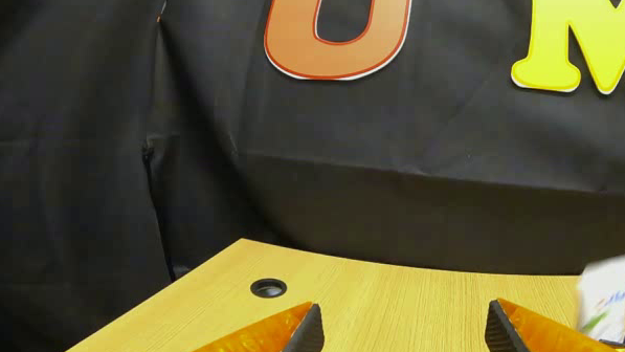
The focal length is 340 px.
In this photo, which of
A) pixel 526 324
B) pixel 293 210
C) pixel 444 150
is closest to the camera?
pixel 526 324

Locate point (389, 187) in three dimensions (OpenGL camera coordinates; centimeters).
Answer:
(11.1, -1.8, -47.0)

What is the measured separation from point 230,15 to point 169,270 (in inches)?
22.68

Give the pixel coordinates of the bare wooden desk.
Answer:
[393,312]

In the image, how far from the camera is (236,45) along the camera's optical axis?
0.550 metres

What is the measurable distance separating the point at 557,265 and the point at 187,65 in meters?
0.736

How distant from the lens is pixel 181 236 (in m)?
0.652

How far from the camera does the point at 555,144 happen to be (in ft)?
1.228

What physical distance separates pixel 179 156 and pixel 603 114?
0.728 metres

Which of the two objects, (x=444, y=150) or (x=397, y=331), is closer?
(x=397, y=331)

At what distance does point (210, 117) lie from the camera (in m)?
0.571

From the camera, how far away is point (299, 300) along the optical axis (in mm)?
400

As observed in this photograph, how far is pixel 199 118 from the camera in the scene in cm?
58.2

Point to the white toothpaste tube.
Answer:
[608, 298]

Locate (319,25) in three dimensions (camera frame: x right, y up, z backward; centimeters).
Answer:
(-0.3, 28.1, -51.0)

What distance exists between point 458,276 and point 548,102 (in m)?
0.323

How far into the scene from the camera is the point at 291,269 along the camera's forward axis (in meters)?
0.477

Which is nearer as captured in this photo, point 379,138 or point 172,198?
point 379,138

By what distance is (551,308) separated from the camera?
0.321 metres
